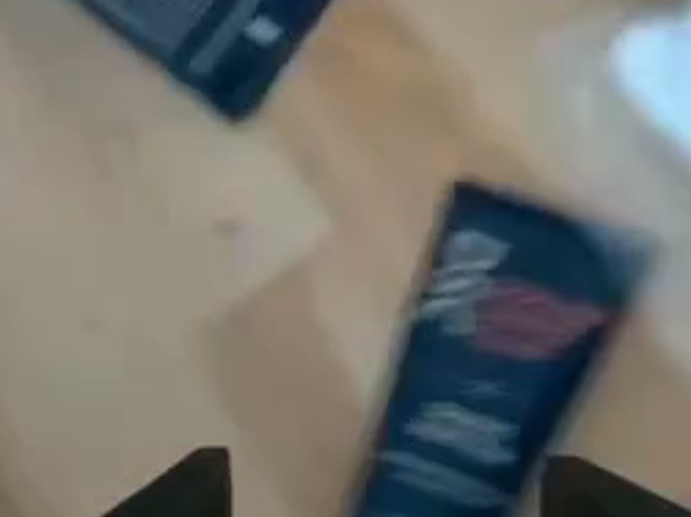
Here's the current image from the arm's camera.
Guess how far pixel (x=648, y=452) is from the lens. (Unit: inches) 7.8 in or so.
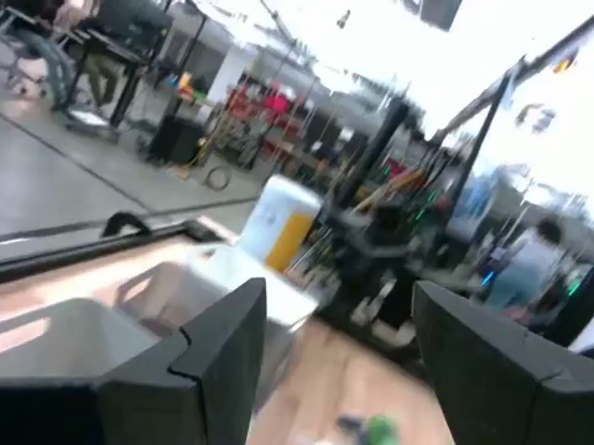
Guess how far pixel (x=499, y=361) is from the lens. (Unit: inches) 2.6 in or so.
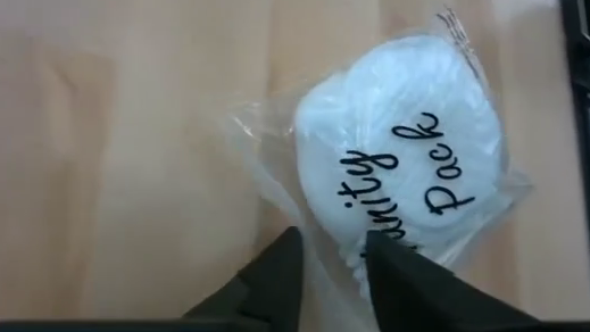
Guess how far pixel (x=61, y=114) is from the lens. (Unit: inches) 4.2 in or so.
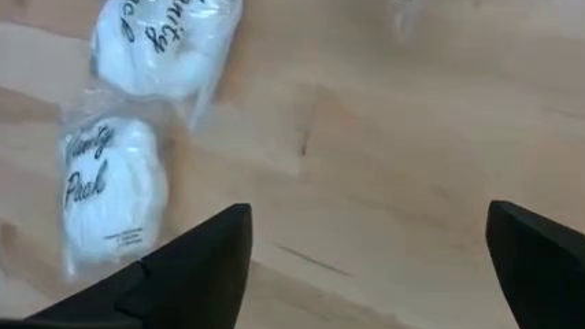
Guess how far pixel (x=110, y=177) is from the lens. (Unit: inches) 9.2 in or so.
